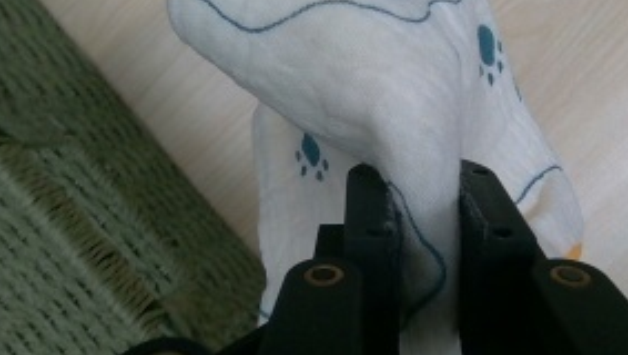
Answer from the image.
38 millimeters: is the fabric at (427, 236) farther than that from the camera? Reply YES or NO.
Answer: YES
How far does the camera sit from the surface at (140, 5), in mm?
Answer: I'd estimate 296 millimeters.
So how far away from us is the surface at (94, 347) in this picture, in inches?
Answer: Roughly 12.2 inches.
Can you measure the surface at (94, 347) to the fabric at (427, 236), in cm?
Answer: 28.4 centimeters
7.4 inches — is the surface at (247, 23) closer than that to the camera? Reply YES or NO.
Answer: YES
